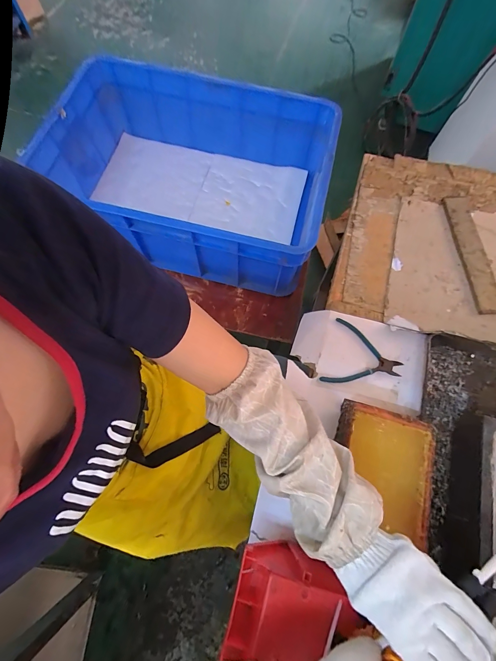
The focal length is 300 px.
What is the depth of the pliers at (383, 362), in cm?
55.3
